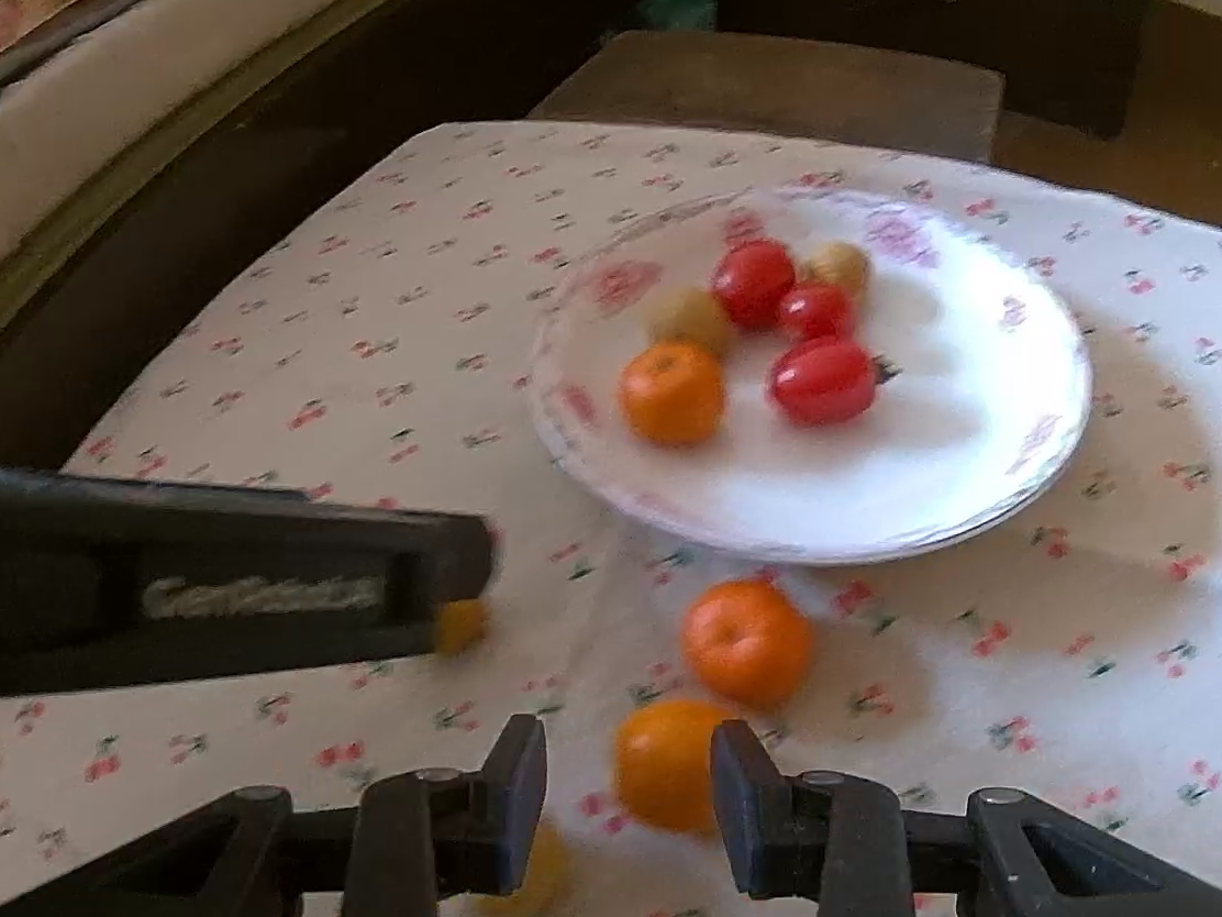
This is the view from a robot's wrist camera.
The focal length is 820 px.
Prompt: How far should the jaws open to grab the orange seen at (747,639)?
Response: Roughly 3.5 cm.

Prompt: How far should the jaws open to grab the red tomato seen at (754,277)?
Response: Roughly 2.6 cm.

Prompt: Which would the camera see as farther away: the white floral plate or the orange seen at (747,639)?
Response: The white floral plate.

